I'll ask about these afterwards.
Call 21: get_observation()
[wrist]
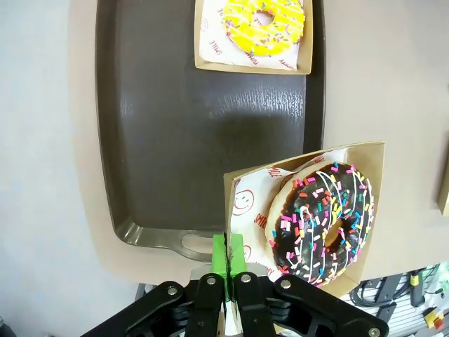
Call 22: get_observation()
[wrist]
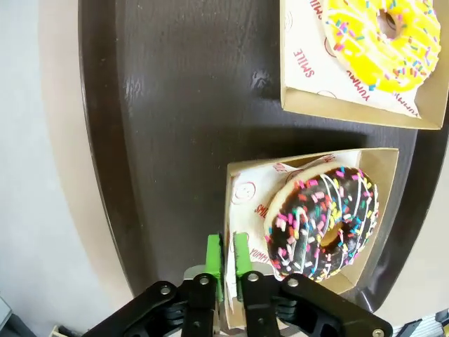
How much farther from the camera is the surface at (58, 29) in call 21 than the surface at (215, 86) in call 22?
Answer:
11.2 centimeters.
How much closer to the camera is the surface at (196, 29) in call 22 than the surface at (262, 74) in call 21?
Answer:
13.7 centimeters.
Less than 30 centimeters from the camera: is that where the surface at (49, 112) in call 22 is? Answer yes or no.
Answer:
Yes.
